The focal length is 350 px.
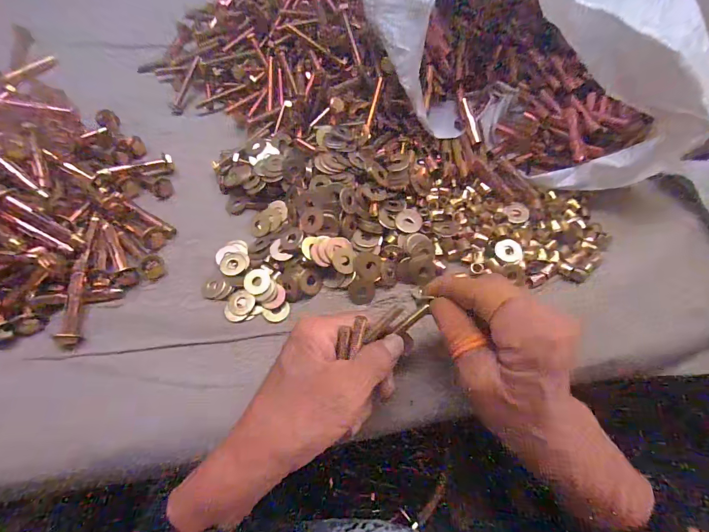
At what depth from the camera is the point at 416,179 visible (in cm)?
32.1

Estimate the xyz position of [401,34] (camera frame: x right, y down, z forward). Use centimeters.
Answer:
(3.8, -18.6, 29.1)

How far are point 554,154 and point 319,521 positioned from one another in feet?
1.23

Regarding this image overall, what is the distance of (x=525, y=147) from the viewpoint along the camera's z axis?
32.6 centimetres

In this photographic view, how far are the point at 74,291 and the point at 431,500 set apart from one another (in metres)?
0.34

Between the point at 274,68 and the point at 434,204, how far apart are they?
8.42 inches

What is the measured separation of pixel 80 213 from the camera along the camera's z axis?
30.7 centimetres

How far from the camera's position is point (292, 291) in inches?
11.00

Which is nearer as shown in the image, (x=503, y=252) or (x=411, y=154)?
(x=503, y=252)

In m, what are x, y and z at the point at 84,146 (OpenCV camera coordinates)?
(-0.261, -0.116, 0.342)

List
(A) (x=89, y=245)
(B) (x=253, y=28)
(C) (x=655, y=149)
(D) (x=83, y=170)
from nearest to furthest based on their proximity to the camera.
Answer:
(C) (x=655, y=149) < (A) (x=89, y=245) < (D) (x=83, y=170) < (B) (x=253, y=28)

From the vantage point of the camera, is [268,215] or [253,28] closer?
[268,215]

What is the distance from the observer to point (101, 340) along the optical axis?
0.866 feet

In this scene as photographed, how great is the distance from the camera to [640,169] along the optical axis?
278 mm

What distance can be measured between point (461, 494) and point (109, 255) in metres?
0.36

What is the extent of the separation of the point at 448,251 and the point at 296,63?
0.24 metres

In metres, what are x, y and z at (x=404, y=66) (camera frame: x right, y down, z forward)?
(0.041, -0.164, 0.296)

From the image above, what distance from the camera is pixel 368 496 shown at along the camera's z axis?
31.4 centimetres

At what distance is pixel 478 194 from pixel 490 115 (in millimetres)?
79

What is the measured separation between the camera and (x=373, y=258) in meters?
0.29

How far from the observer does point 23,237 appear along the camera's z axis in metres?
0.27

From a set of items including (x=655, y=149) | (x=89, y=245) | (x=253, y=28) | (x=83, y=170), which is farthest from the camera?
(x=253, y=28)

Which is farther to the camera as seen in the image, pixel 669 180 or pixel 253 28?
pixel 253 28
